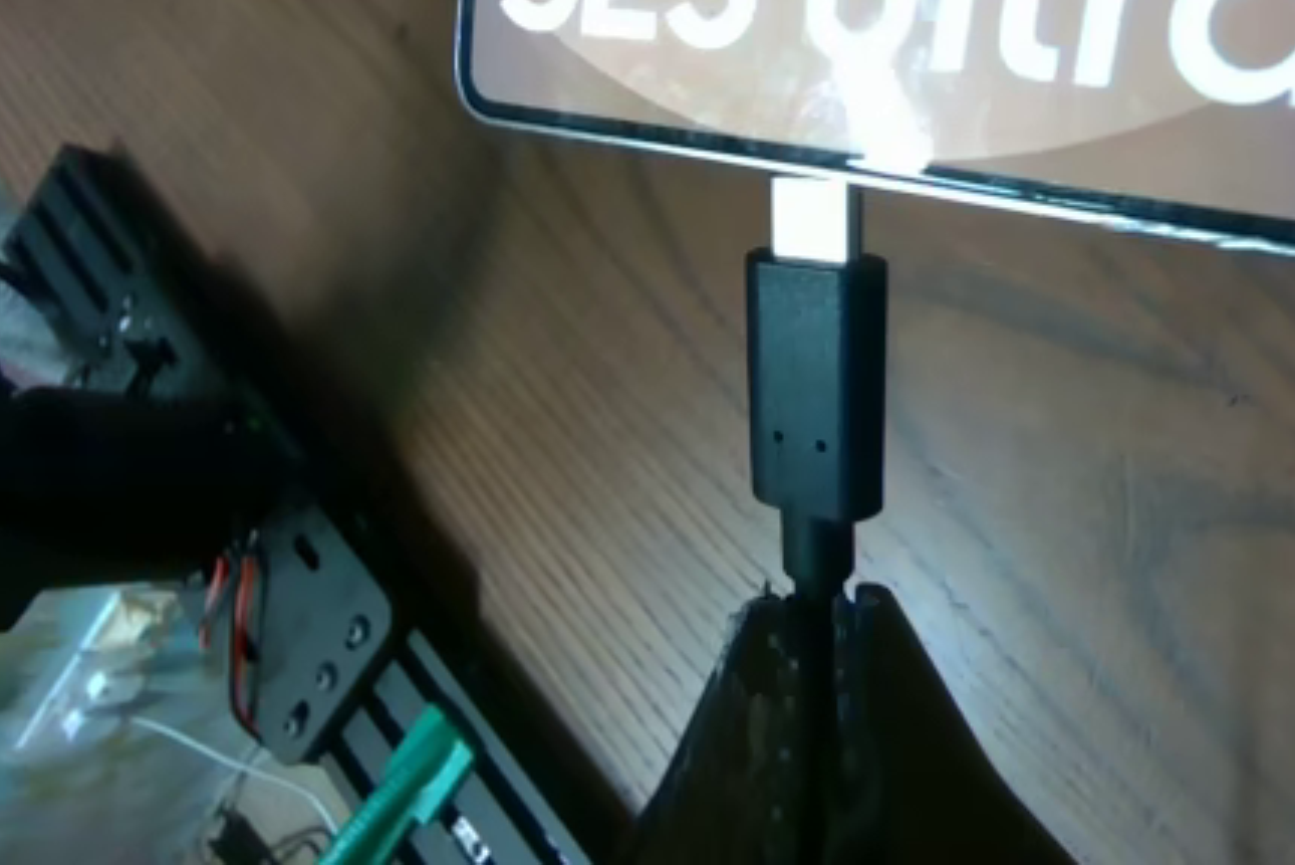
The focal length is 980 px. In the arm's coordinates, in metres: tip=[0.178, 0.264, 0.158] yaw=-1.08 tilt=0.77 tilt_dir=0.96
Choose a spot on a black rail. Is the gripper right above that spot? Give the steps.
Black rail: pixel (290, 625)
Where the gripper would land: (1063, 608)
Error right in the picture ≈ -0.239 m
Error up in the picture ≈ -0.010 m
Picture right, in the arm's axes = (cos(yaw), sin(yaw)) = (cos(-1.08), sin(-1.08)) = (0.471, -0.882)
Picture up, in the arm's axes = (-sin(yaw), cos(yaw)) = (0.882, 0.471)
Move = error right * picture right + error up * picture up = -0.239 * (0.471, -0.882) + (-0.010) * (0.882, 0.471) = (-0.121, 0.206) m
New position = tip + move = (0.178, 0.264) + (-0.121, 0.206) = (0.057, 0.470) m
Length of the move = sqrt((-0.121)^2 + 0.206^2) = 0.239 m
Lined up (within 0.02 m)? 0.239 >= 0.02, so no
